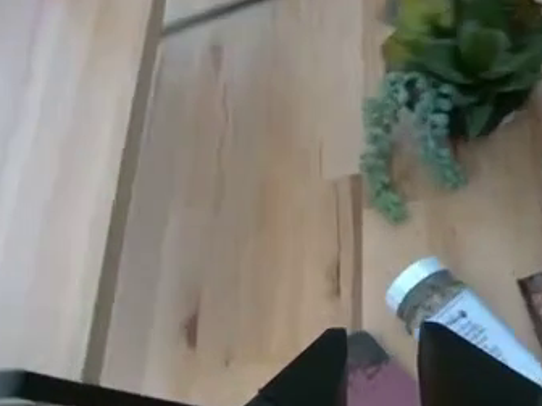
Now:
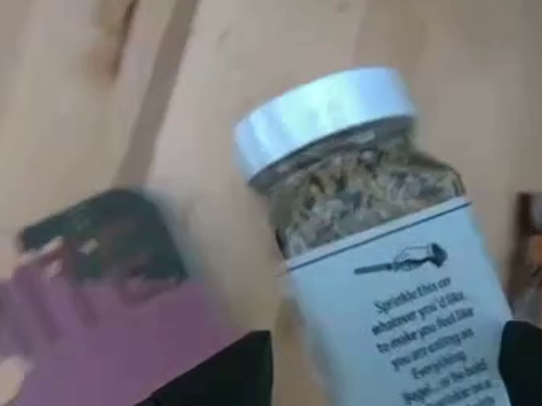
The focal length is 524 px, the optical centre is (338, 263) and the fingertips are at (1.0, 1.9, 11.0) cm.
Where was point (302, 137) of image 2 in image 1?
[406, 291]
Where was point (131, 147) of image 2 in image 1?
[353, 319]
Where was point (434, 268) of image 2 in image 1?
[464, 318]
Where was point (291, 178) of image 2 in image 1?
[407, 308]
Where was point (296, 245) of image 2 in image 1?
[416, 331]
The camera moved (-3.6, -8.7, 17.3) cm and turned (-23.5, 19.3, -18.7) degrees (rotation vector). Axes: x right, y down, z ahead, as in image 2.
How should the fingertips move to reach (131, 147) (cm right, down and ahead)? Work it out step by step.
Match in image 1: (353, 319)
Lens distortion: small
Without the rotation = (353, 319) rotated by (23.5, -19.3, 18.7) degrees = (185, 68)
Parallax in y = 68 - 147 = -79 px
Pixels from centre = 68 - 263 = -195 px
Depth = (focal length · move down - pixels from centre · move ahead) / parallax = (524 · (-8.7) - (-195) · 17.3) / (-79) = (-4558.8 - (-3373.5)) / (-79) = -1185.3 / (-79) = 15.0 cm
Right of the camera = (x - centre x) · depth / focal length = (131 - 338) · 15.0 / 524 = -5.9 cm
Down from the camera = (y - centre y) · depth / focal length = (147 - 263) · 15.0 / 524 = -3.3 cm
Offset = (right, down, depth) - fingertips = (-5.9, -3.3, 15.0) - (1.0, 1.9, 11.0) = (-6.9, -5.2, 4.0) cm
Is that point where the fingertips would close? no
